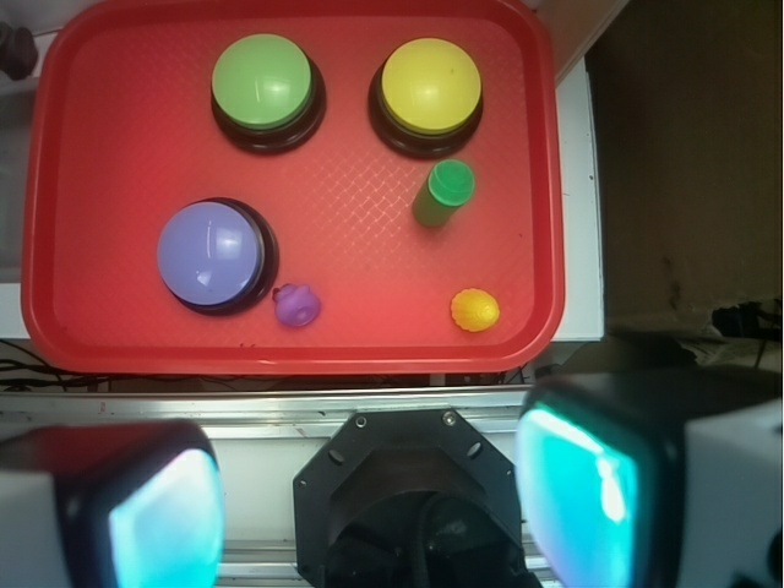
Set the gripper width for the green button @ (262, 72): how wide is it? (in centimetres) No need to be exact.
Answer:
approximately 7 cm
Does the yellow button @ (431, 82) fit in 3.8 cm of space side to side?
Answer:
nope
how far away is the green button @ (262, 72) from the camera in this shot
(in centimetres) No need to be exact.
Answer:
approximately 27 cm
